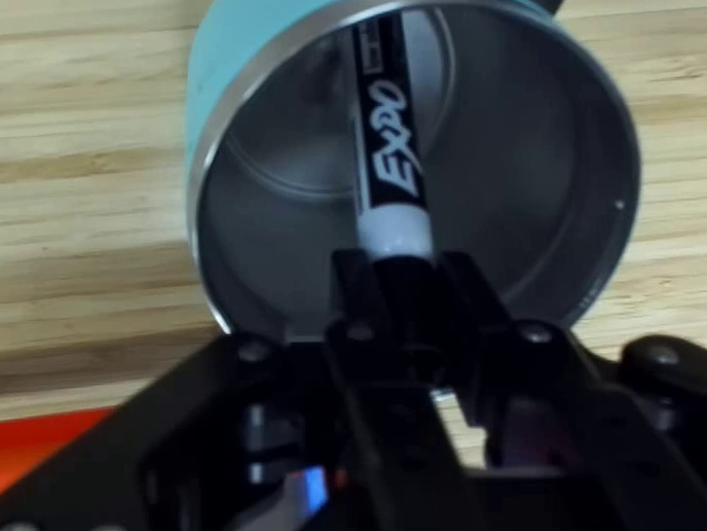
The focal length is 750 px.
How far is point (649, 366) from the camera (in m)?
0.118
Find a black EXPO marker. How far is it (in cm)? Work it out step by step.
Pixel: (393, 220)
Edges: (355, 144), (416, 136)
Size in the image = √((416 - 355)² + (144 - 136)²) = 62 px
Real size ≈ 1.5 cm
Depth = focal length · real size / size in the image = 750 · 1.5 / 62 = 18.1 cm
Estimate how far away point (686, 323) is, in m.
0.311
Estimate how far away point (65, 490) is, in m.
0.090
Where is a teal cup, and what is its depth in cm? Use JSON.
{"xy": [521, 112], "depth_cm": 19.9}
